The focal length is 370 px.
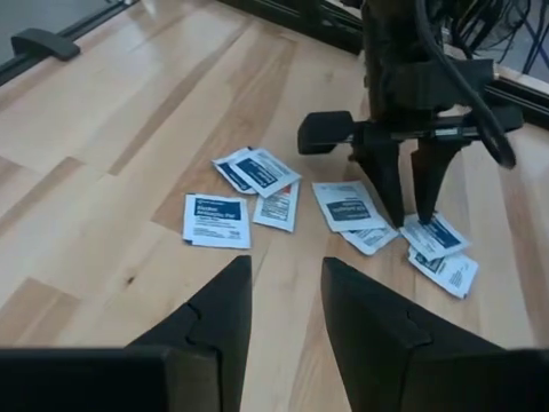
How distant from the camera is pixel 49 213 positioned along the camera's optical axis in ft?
0.83

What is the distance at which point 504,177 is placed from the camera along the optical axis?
0.44 metres

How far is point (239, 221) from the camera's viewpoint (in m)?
0.30

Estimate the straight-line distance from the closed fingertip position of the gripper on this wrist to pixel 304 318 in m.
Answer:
0.16

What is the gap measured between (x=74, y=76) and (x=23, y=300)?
0.781ft

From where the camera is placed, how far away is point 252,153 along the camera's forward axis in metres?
0.35

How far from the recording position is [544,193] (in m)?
0.44

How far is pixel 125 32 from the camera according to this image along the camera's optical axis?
427mm

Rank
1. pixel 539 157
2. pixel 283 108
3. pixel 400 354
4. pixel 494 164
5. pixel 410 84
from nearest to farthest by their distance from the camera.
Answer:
pixel 400 354
pixel 410 84
pixel 283 108
pixel 494 164
pixel 539 157

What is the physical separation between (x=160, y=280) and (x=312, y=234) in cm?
12.8

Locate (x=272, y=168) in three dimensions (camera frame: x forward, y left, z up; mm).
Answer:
(344, 2, 34)

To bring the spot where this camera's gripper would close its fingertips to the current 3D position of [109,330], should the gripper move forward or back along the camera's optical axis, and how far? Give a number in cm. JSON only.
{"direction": "forward", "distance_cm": 10.7}

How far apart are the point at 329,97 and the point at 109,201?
29.3cm

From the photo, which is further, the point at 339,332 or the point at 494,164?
the point at 494,164

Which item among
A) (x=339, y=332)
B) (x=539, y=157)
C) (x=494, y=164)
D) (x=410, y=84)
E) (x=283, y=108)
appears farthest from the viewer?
(x=539, y=157)

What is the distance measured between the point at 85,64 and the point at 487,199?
444 mm

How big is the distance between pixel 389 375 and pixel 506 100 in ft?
1.96

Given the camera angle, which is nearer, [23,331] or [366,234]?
[23,331]

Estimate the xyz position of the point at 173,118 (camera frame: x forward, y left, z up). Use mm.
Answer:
(353, 98, 85)

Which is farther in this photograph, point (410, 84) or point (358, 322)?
point (410, 84)

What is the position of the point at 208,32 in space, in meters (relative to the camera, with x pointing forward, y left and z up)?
(0.478, 0.086, 0.226)

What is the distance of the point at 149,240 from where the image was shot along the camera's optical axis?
0.861 ft

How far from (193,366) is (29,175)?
0.29 metres

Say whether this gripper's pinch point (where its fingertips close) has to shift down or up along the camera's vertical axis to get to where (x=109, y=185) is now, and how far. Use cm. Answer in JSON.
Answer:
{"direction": "up", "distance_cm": 3.5}

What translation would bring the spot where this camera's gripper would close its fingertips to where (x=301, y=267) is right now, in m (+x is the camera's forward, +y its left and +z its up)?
(0.175, -0.016, -0.028)

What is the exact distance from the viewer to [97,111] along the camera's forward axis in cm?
33.1

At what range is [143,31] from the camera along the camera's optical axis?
44.0cm
